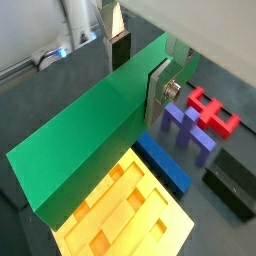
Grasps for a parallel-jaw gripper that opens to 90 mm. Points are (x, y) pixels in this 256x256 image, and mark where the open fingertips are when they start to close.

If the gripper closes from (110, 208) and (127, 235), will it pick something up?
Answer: Yes

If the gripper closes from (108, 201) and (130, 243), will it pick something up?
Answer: Yes

